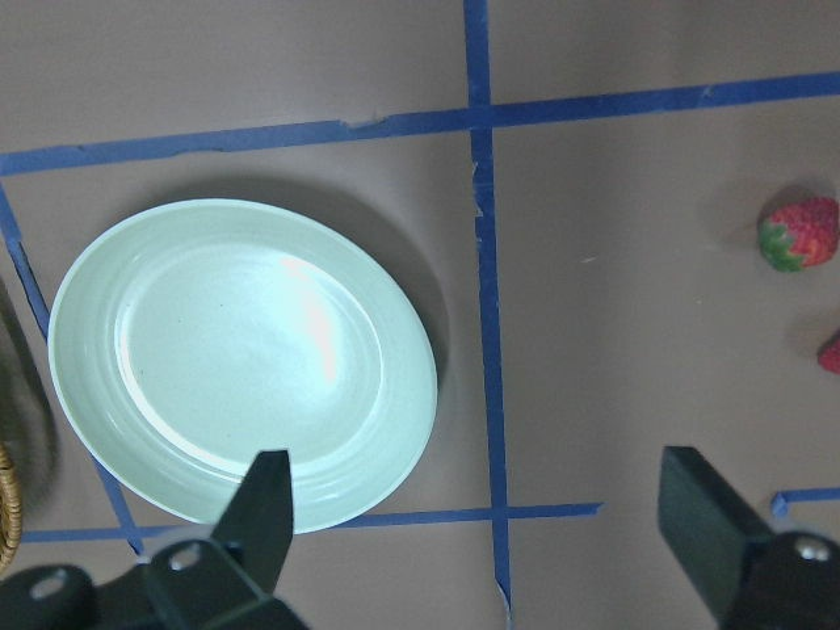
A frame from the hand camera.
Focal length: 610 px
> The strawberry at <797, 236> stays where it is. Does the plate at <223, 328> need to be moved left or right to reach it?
right
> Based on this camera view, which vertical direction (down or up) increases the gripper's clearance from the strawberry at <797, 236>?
down
